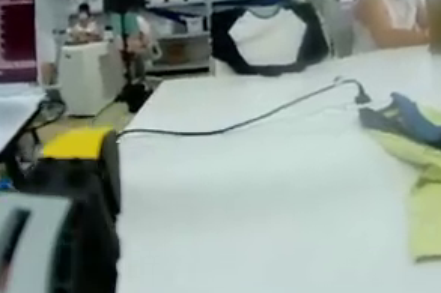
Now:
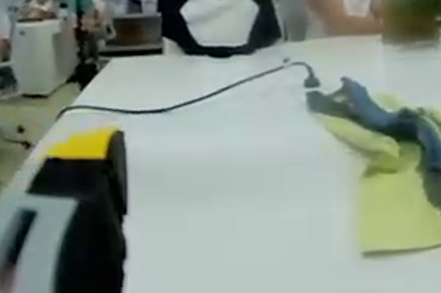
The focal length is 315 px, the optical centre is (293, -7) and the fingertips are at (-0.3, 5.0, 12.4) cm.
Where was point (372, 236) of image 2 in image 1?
[421, 243]
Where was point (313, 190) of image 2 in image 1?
[368, 203]
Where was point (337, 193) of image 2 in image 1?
[389, 205]
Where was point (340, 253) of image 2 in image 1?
[388, 260]
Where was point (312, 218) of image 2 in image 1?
[366, 229]
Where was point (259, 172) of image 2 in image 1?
[316, 188]
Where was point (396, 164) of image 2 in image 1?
out of view
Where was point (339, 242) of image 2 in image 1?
[388, 251]
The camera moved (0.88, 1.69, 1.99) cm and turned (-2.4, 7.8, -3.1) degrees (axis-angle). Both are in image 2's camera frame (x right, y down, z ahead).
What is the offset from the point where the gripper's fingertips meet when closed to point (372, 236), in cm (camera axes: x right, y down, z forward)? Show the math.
Match in image 1: (421, 243)
Lens distortion: too large to triangulate
Depth ≈ 20.4 cm
Right of the camera ≈ 6.8 cm
Down from the camera ≈ 20.8 cm
Offset = (right, down, depth) - fingertips = (6.8, 20.8, 20.4) - (-0.3, 5.0, 12.4) = (7.1, 15.8, 8.0) cm
Between the fingers? no
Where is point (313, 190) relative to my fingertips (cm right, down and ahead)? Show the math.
Match in image 1: (368, 203)
Lens distortion: too large to triangulate
Depth ≈ 29.3 cm
Right of the camera ≈ 2.2 cm
Down from the camera ≈ 21.3 cm
Offset = (right, down, depth) - fingertips = (2.2, 21.3, 29.3) - (-0.3, 5.0, 12.4) = (2.5, 16.3, 16.9) cm
Between the fingers? no
